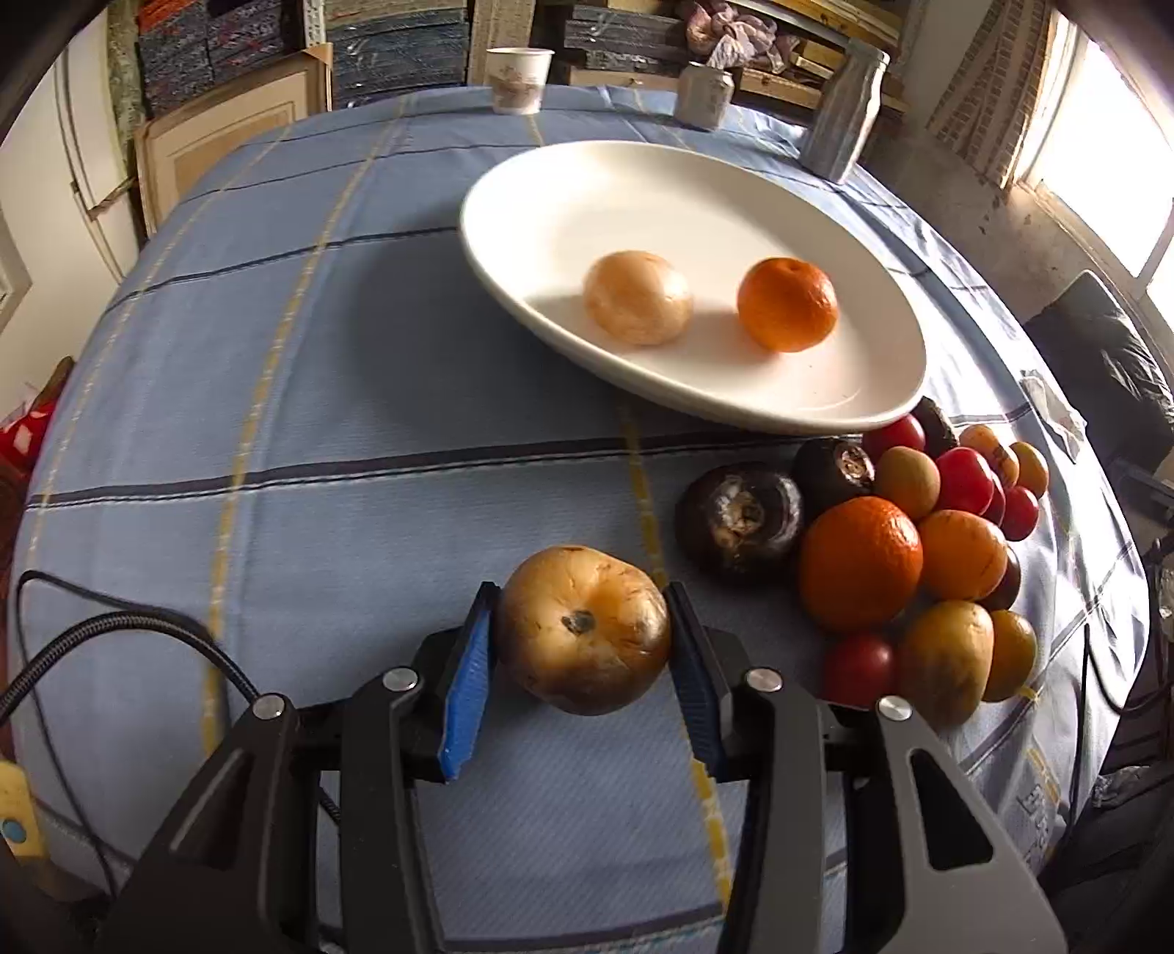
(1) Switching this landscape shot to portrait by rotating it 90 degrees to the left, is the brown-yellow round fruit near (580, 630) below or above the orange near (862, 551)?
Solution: Below.
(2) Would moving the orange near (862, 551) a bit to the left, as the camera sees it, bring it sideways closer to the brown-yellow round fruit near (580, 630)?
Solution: Yes.
